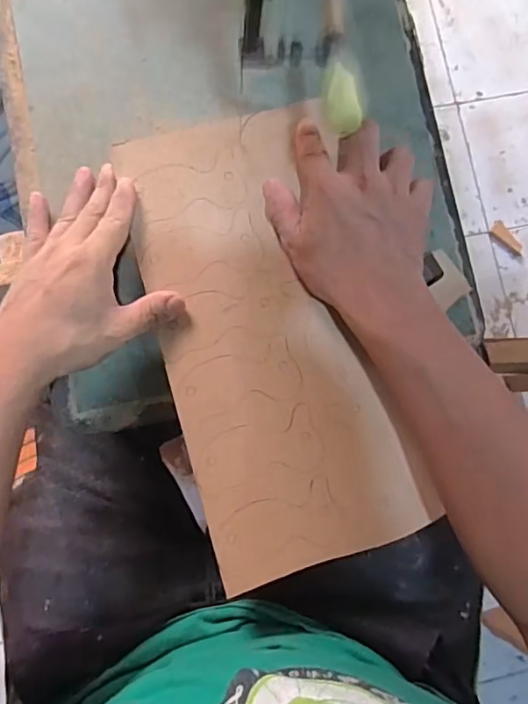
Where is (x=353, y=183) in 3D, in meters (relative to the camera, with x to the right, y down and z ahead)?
(0.065, -0.123, 0.402)

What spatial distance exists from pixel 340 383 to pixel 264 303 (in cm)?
8.7

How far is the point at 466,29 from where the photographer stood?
1.257 metres

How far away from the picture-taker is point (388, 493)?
1.399 ft

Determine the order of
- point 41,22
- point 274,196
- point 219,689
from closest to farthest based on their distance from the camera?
1. point 219,689
2. point 274,196
3. point 41,22

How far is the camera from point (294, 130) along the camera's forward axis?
45.4 centimetres

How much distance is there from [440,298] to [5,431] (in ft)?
1.112

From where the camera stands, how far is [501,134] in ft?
4.044

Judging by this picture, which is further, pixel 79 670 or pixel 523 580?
pixel 79 670

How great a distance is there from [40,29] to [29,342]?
0.963ft

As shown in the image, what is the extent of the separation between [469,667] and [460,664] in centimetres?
1.8

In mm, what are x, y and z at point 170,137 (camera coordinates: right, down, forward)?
(-75, -173, 444)

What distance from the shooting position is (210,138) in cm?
44.9

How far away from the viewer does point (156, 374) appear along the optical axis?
43.7 centimetres

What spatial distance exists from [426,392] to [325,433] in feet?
0.316

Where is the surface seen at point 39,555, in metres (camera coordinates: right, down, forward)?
(-0.202, 0.183, 0.497)

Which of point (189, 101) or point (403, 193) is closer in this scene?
point (403, 193)

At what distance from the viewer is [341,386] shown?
0.431 m

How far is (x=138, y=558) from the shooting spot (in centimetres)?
49.9

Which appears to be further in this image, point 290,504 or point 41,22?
point 41,22

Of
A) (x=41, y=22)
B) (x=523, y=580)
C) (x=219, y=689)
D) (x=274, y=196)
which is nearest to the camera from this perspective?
(x=523, y=580)

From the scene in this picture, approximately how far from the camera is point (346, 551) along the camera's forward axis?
41.8 cm

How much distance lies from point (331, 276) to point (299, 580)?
0.861 feet
